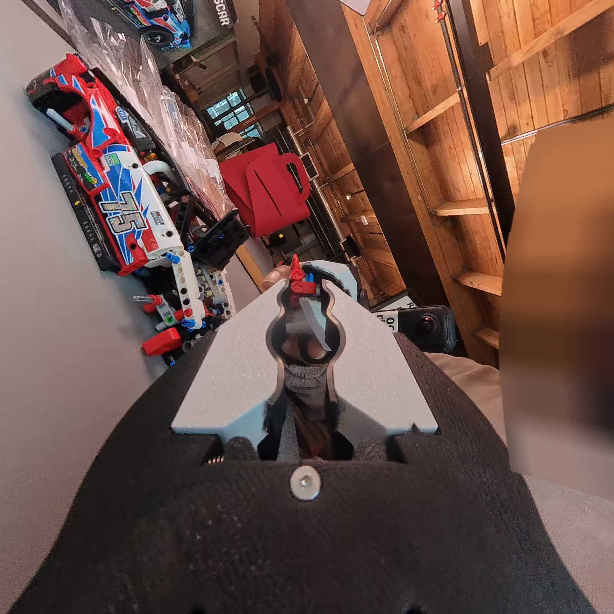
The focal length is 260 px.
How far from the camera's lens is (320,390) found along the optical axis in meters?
0.424

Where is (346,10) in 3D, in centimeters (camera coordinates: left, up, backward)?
(-48.2, 364.6, -316.7)

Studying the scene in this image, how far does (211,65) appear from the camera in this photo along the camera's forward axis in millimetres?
4917

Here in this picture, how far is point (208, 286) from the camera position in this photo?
0.794 ft

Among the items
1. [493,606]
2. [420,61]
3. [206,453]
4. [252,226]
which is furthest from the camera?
[420,61]

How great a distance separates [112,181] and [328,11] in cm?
500.8

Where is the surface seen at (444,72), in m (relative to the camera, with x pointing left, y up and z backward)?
(-1.569, 2.670, -2.928)

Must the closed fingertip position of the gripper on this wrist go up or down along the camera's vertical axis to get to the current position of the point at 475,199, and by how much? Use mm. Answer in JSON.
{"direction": "up", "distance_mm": 1450}

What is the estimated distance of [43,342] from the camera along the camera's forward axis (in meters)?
0.112

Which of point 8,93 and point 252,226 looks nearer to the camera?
point 8,93

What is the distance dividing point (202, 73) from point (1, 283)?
6698mm

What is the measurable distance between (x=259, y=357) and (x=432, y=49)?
4326 millimetres

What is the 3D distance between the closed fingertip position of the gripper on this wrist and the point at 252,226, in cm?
94.3

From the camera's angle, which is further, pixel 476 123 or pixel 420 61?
pixel 420 61

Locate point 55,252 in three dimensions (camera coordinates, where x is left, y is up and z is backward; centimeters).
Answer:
(14.0, 3.0, -14.4)

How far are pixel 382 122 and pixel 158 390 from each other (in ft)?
14.744

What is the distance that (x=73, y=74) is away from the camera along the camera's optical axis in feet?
0.653

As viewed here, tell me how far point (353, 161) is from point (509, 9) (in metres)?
2.622

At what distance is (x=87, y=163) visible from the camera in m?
0.184

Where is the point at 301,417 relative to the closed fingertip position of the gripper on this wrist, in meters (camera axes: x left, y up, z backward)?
(0.010, -0.203, -0.287)

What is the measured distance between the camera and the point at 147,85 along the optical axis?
1.326 ft

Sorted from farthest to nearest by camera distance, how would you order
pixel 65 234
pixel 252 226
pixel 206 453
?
pixel 252 226, pixel 65 234, pixel 206 453

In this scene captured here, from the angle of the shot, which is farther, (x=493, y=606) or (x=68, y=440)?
(x=68, y=440)

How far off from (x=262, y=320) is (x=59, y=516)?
3.69 inches

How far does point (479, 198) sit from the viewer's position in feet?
11.245

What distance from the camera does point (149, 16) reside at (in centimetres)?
42.9

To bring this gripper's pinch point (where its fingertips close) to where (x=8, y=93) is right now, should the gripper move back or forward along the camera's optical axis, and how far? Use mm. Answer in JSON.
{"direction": "forward", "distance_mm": 27}
